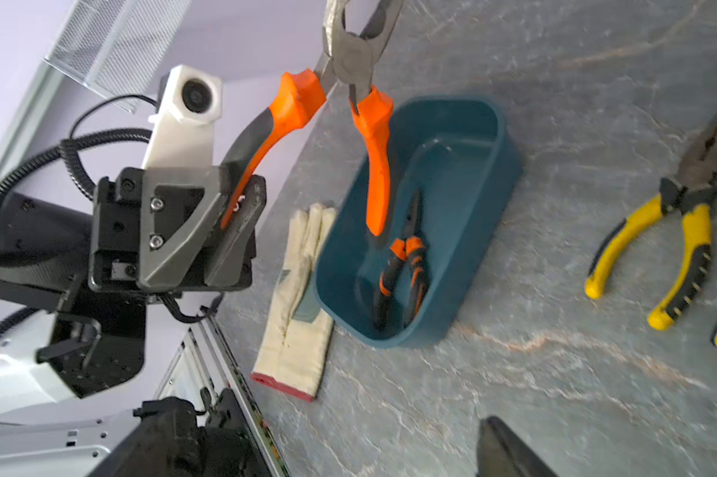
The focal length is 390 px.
Fingertips to the pliers at (690, 192): how far?
From the fingertips, the distance to the pliers at (690, 192) comes to 318 mm.

how far is the dark teal storage box at (450, 148) in front of gripper along the direction its pointing
Along the tool axis, the dark teal storage box at (450, 148) sits beyond the tool tip by 377 mm.

Would you say the dark teal storage box at (450, 148) is left or right of the gripper?
Relative to my fingers, the dark teal storage box at (450, 148) is on my right.

